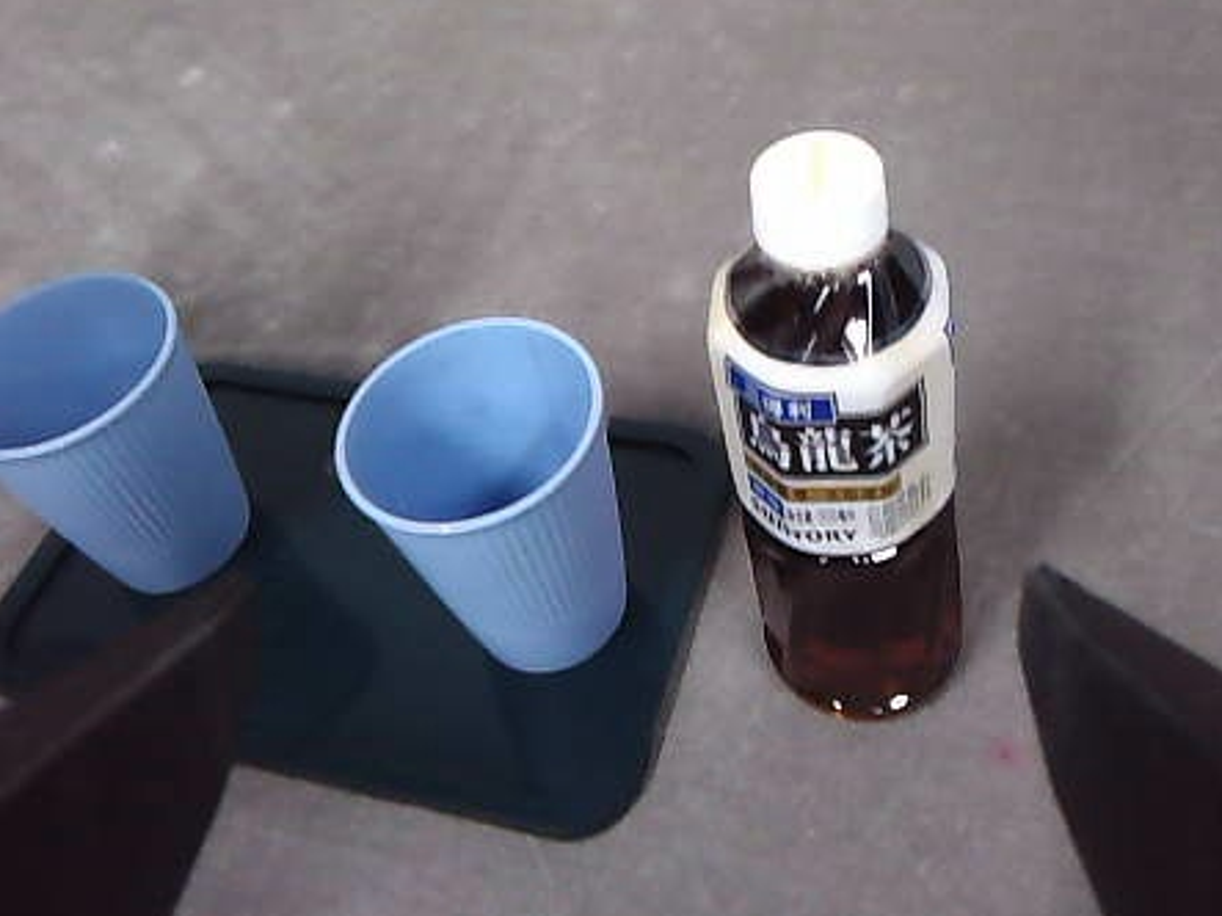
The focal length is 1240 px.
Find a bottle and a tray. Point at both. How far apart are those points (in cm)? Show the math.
Bottle: pixel (826, 318), depth ~ 28.4 cm
Tray: pixel (379, 702), depth ~ 42.9 cm
Difference across the image ~ 18.7 cm
Depth difference = 42.9 - 28.4 = 14.5 cm
Total distance = sqrt(difference across the image**2 + depth difference**2) = sqrt(18.7**2 + 14.5**2) = 23.7 cm
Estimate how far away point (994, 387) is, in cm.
48.1
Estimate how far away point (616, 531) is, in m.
0.408
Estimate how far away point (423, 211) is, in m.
0.610
